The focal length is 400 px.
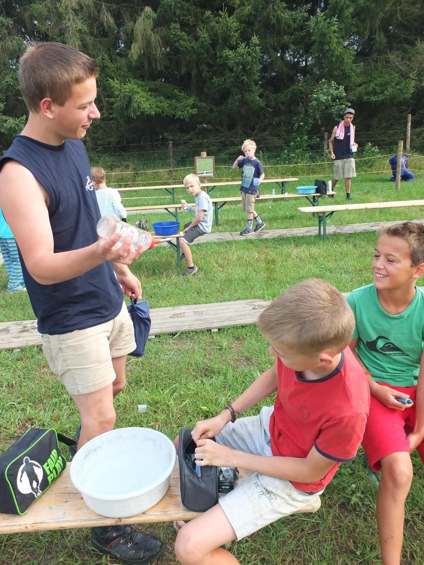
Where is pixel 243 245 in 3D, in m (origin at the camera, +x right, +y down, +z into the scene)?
(0.49, -0.58, 6.32)

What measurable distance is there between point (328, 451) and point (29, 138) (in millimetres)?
1491

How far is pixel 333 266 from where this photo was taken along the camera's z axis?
16.6 feet

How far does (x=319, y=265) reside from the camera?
5.16 metres

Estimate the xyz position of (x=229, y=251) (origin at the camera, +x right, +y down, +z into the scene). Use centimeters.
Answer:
(26, -47, 605)

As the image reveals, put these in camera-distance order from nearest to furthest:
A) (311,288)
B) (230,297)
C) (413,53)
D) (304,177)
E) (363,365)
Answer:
(311,288) → (363,365) → (230,297) → (304,177) → (413,53)

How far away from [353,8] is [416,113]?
17.5 ft

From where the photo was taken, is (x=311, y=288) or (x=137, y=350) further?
(x=137, y=350)

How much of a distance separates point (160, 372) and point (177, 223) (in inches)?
103

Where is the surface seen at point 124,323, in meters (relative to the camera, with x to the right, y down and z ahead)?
(-0.40, 0.19, 1.87)

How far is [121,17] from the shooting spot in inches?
736

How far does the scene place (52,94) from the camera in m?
1.32

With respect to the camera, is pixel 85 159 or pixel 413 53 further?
pixel 413 53

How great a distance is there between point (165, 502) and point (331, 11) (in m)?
19.8

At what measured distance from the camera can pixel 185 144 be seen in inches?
735

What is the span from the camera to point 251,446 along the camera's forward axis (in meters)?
1.75

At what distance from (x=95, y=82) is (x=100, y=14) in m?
20.4

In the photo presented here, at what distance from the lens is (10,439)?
2562mm

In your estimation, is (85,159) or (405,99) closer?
(85,159)

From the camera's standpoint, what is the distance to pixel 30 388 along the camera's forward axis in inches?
118

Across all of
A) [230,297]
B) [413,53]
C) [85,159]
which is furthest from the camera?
[413,53]

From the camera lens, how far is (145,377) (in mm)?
3076

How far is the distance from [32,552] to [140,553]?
0.54 meters
